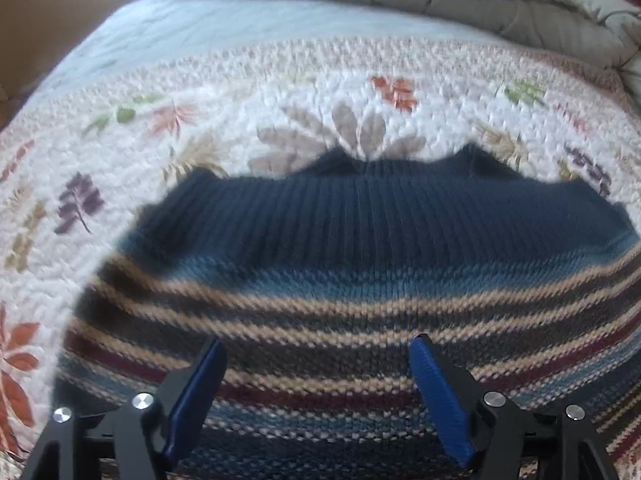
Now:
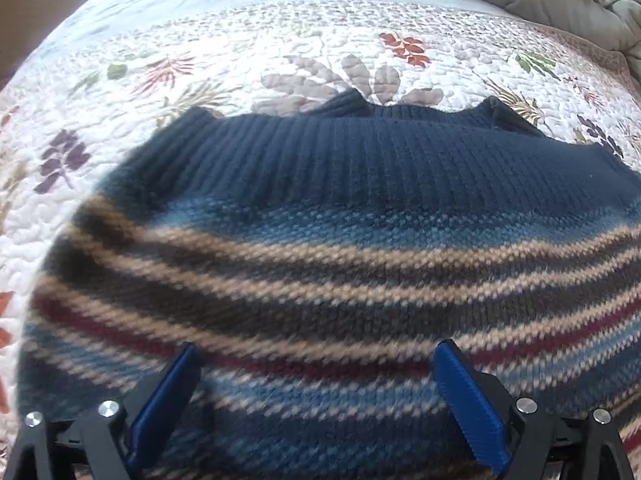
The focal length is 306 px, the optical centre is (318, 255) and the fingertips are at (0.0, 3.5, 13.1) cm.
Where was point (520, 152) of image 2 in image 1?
[493, 200]
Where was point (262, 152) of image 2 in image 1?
[256, 215]
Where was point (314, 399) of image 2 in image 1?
[294, 424]
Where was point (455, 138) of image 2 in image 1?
[429, 194]
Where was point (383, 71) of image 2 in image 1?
[371, 120]
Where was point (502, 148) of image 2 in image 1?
[475, 199]
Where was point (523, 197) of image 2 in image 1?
[490, 247]
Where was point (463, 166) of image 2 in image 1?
[433, 222]
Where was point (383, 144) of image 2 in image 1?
[362, 205]
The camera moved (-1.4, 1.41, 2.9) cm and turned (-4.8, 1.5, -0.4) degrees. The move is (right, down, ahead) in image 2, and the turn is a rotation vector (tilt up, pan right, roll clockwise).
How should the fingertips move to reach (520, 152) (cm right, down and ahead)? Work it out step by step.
In image 1: (493, 200)
Lens distortion: too large to triangulate
Estimated depth ≈ 16.4 cm
Right of the camera ≈ 13.6 cm
Down from the camera ≈ -7.0 cm
From the fingertips = (right, down, depth) - fingertips = (13.6, -7.0, 16.4) - (0.0, 3.5, 13.1) = (13.6, -10.5, 3.3) cm
Between the fingers? no
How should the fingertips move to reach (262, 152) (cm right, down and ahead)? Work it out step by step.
In image 1: (256, 215)
Lens distortion: too large to triangulate
Estimated depth ≈ 15.7 cm
Right of the camera ≈ -3.0 cm
Down from the camera ≈ -5.6 cm
From the fingertips = (right, down, depth) - fingertips = (-3.0, -5.6, 15.7) - (0.0, 3.5, 13.1) = (-3.0, -9.1, 2.6) cm
Between the fingers? no
